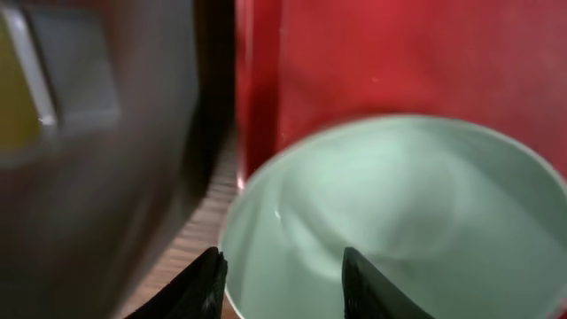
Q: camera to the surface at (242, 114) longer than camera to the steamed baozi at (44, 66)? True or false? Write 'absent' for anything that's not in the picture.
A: absent
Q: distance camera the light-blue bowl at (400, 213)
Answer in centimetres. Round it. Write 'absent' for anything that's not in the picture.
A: About 14 centimetres.
